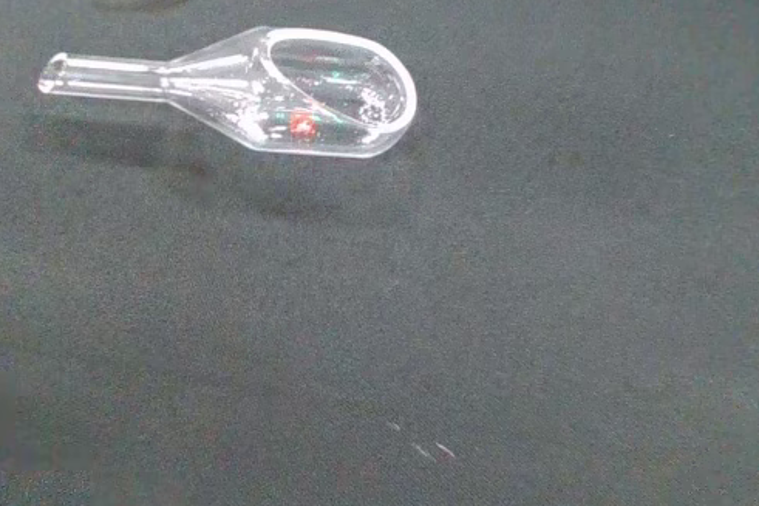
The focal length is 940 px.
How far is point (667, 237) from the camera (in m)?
0.290
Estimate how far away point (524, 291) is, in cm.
27.5
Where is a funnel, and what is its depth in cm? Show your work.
Position in the image: (296, 92)
Edges: (44, 71), (414, 100)
Size in pixels = √((414 - 44)² + (100 - 71)²) = 371 px
Actual size ≈ 11.2 cm
Depth = focal length · actual size / size in pixels = 940 · 11.2 / 371 = 28.4 cm
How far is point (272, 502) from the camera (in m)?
0.237
